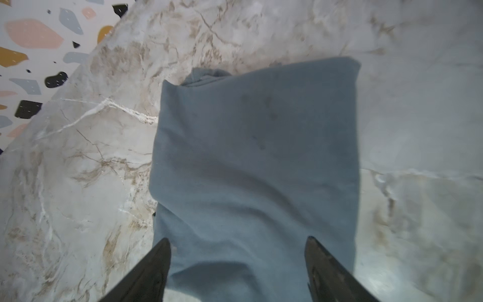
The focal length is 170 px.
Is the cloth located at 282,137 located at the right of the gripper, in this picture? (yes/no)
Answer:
yes
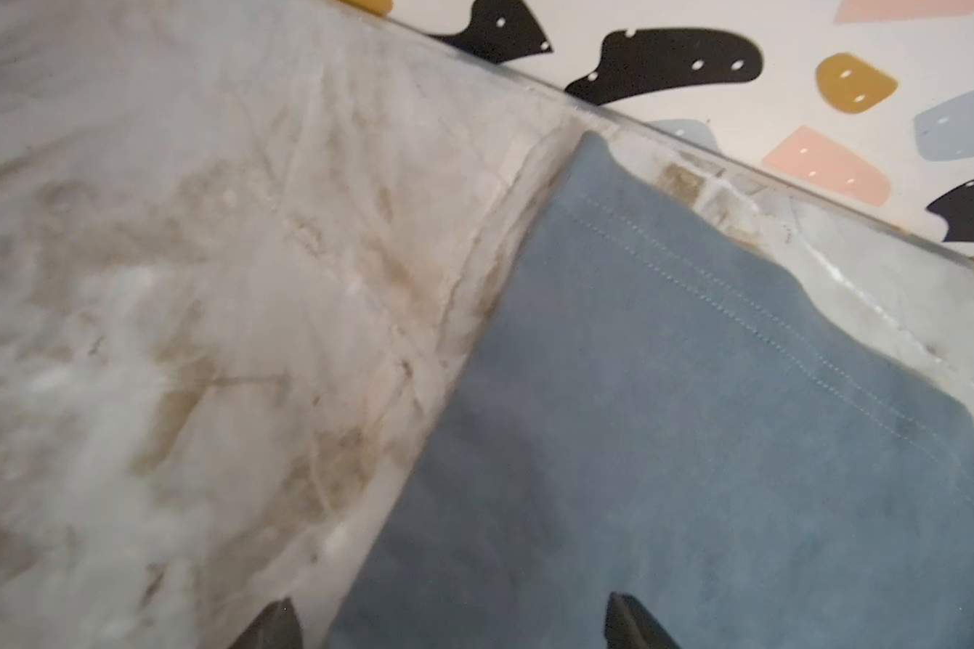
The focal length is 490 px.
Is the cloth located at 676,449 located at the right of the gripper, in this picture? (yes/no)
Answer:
yes
